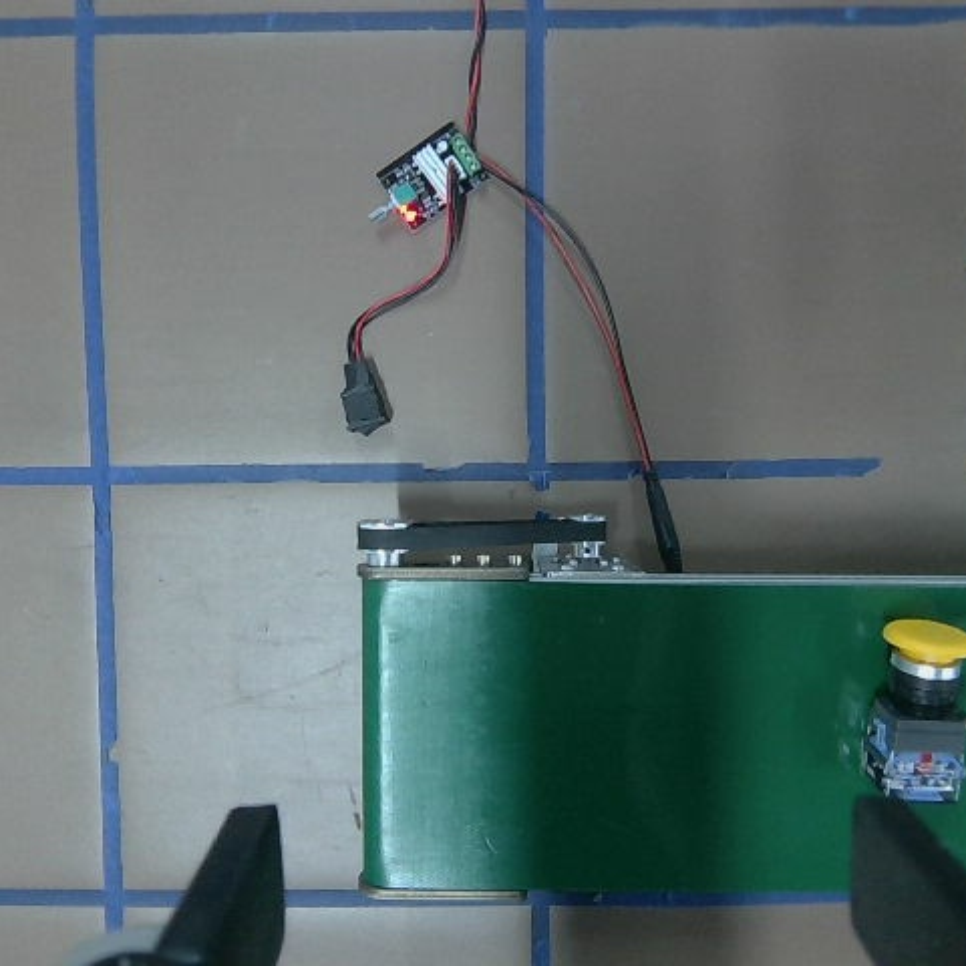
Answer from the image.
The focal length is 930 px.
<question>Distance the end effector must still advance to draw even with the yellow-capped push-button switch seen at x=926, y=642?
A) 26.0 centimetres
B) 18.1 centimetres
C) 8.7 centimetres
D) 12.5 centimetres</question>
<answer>A</answer>
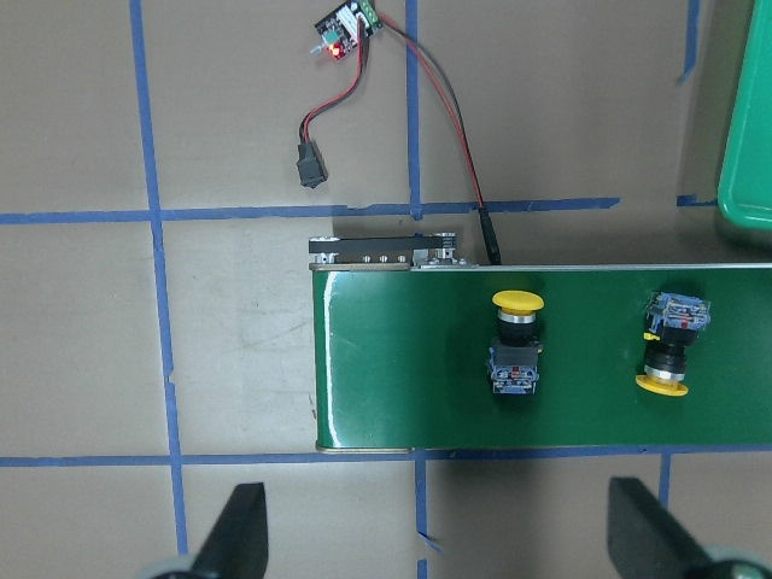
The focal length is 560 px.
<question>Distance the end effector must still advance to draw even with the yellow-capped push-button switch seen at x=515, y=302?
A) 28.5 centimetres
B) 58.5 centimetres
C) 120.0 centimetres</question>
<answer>A</answer>
